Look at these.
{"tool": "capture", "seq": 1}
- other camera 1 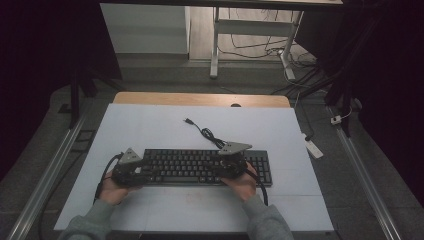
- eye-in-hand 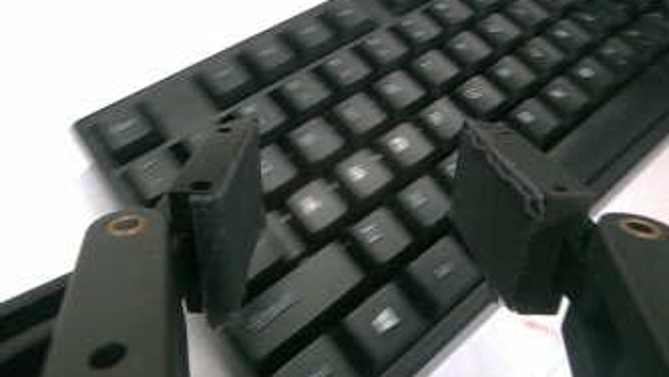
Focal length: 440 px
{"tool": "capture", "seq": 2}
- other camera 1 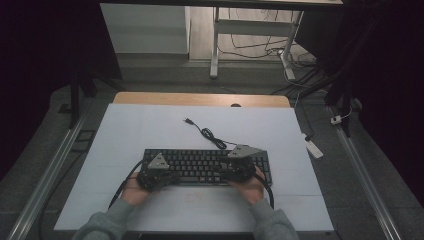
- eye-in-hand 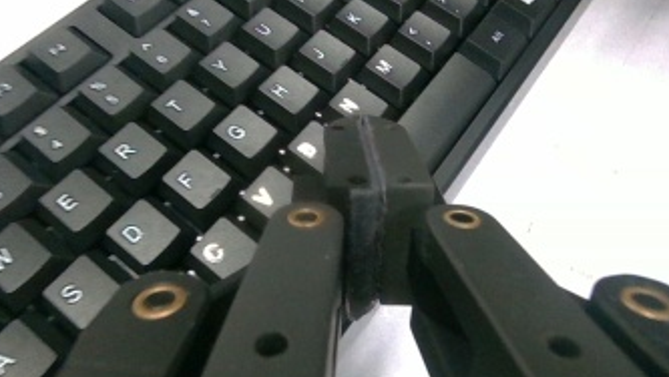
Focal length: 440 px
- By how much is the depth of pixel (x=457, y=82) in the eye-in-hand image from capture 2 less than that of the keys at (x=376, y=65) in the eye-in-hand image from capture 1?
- 26 mm.
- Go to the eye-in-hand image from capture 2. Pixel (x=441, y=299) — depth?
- 69 mm.
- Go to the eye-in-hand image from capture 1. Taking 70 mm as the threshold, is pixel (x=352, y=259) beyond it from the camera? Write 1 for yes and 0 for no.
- 1
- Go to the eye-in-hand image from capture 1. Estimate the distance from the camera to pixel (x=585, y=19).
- 187 mm.
